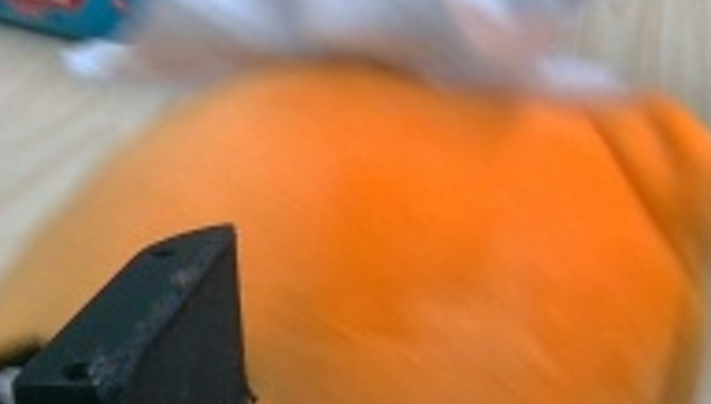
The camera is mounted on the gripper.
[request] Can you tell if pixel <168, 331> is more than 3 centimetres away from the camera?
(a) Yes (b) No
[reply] a
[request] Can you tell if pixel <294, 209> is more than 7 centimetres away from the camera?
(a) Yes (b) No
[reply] a
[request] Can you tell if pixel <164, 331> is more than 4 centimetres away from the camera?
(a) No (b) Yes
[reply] b
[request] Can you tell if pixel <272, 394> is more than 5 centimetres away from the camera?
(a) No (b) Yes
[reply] b
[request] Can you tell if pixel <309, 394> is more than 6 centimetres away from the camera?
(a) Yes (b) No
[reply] a
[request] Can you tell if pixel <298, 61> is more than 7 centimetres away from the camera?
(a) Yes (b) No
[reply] a
